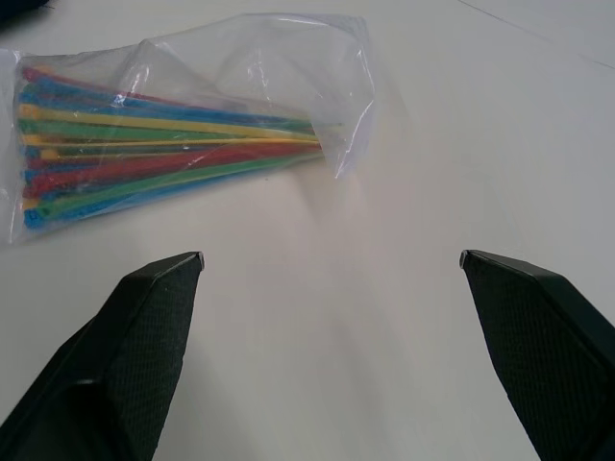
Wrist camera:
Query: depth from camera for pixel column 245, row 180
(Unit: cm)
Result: 20.1
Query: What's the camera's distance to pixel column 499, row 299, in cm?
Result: 8.4
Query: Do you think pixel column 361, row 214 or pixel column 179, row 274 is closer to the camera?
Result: pixel column 179, row 274
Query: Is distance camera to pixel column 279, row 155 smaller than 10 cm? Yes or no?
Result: No.
